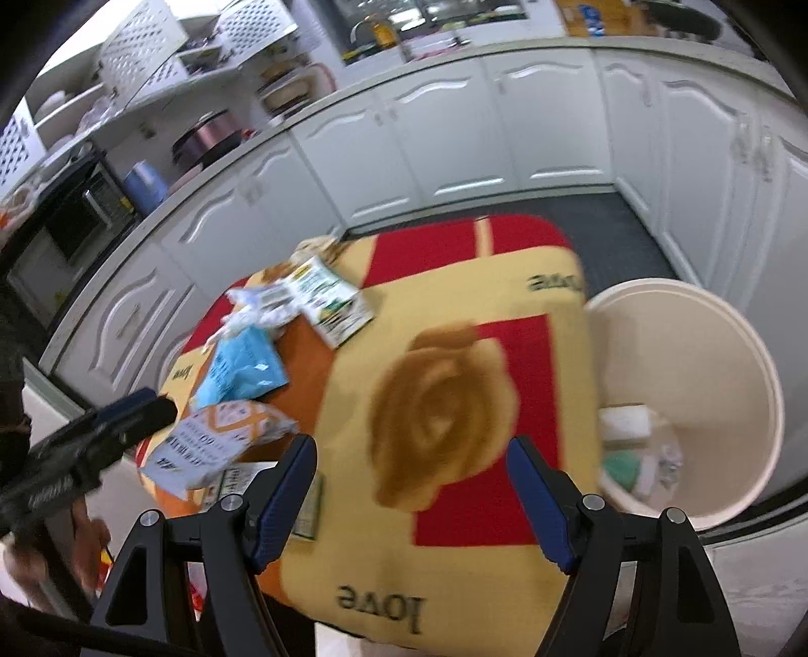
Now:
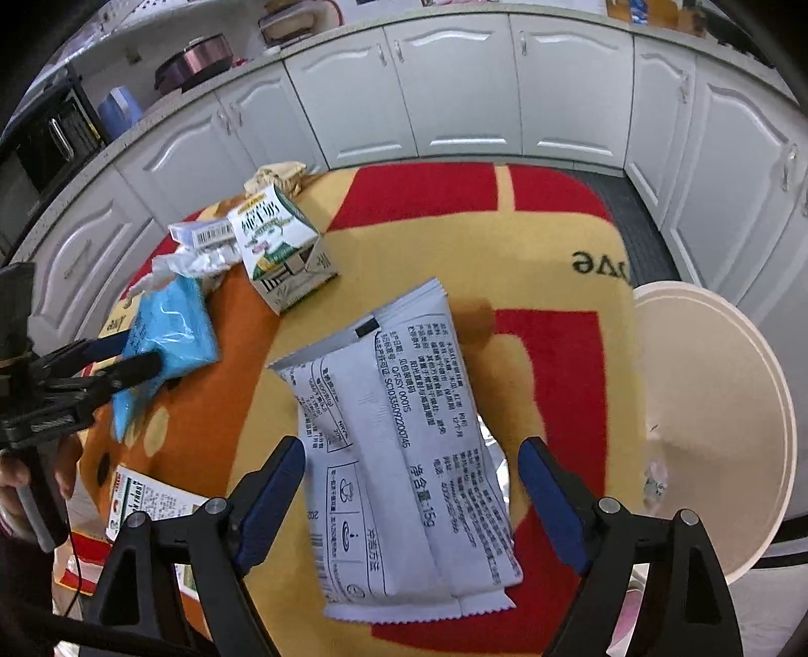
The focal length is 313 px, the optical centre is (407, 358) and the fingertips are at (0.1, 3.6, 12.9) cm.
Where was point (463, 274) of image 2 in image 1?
[458, 306]
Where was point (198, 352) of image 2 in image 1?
[271, 378]
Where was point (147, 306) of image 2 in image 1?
[226, 348]
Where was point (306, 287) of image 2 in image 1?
[353, 328]
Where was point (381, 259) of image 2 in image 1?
[401, 303]
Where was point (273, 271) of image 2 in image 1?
[329, 318]
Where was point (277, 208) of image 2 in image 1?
[324, 274]
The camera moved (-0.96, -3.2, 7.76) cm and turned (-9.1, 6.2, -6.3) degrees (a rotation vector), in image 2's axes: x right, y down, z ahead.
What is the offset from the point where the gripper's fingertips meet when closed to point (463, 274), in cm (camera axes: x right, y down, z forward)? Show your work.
Same point in image 1: (458, 306)
Lens distortion: small
Without the rotation = (458, 306) rotated by (9.1, -6.2, 6.3) degrees = (433, 258)
Parallax in x = 433 - 463 = -30 px
Pixels from centre = 433 - 407 = 26 px
Depth = (focal length * move right - pixels from centre * move ahead) / parallax = (313 * (-0.96) - 26 * 7.76) / (-30) = (-300.48 - 201.76) / (-30) = -502.24 / (-30) = 16.7 cm
Right of the camera ~ 3.1 cm
Down from the camera ~ -4.7 cm
Offset = (right, down, depth) - fingertips = (3.1, -4.7, 16.7) - (0.1, 3.6, 12.9) = (3.0, -8.3, 3.8) cm
Would closing now pinch that exact spot? no
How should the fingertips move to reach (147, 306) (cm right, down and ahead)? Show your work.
Same point in image 1: (226, 348)
Lens distortion: too large to triangulate
Depth ~ 17.3 cm
Right of the camera ~ -19.7 cm
Down from the camera ~ -4.0 cm
Offset = (right, down, depth) - fingertips = (-19.7, -4.0, 17.3) - (0.1, 3.6, 12.9) = (-19.8, -7.6, 4.4) cm
Would closing now pinch that exact spot? no
